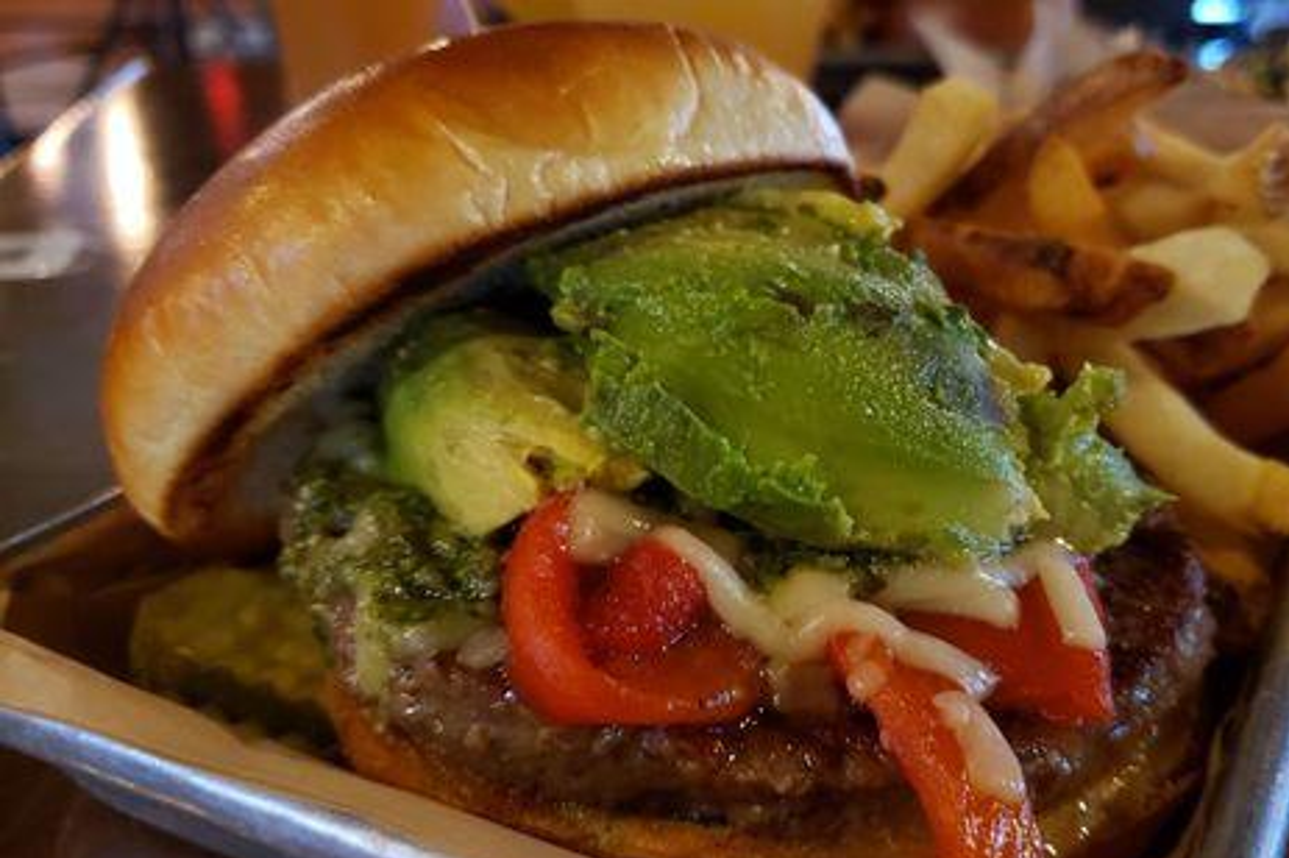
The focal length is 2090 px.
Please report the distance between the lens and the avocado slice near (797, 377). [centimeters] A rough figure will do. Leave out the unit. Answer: 28
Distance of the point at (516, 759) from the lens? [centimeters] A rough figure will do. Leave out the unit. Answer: 27
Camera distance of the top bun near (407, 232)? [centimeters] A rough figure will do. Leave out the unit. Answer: 28
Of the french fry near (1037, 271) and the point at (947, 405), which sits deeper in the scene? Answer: french fry near (1037, 271)
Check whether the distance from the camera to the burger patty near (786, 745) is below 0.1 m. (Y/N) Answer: N.
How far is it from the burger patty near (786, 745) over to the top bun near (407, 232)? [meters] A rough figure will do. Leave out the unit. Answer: 0.09
